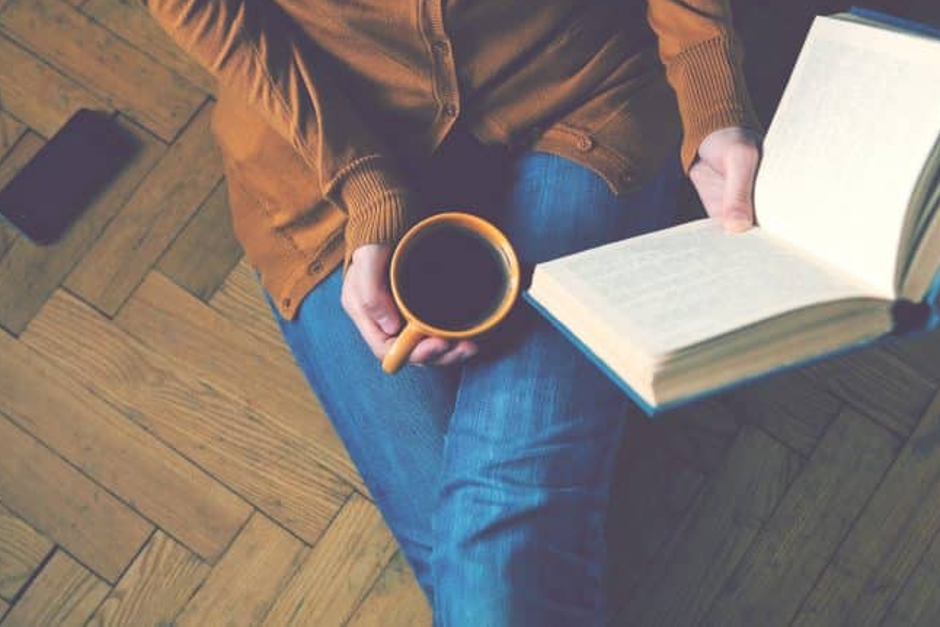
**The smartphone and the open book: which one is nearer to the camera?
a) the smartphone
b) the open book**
b

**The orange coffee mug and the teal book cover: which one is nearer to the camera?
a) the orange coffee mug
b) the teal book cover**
b

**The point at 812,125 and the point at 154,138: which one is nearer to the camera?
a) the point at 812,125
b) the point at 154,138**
a

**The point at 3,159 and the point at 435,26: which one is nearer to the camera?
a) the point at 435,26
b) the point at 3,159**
a

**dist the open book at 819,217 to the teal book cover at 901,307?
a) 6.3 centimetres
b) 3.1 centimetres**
a

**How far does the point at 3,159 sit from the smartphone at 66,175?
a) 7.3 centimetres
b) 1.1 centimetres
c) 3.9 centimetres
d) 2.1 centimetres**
a

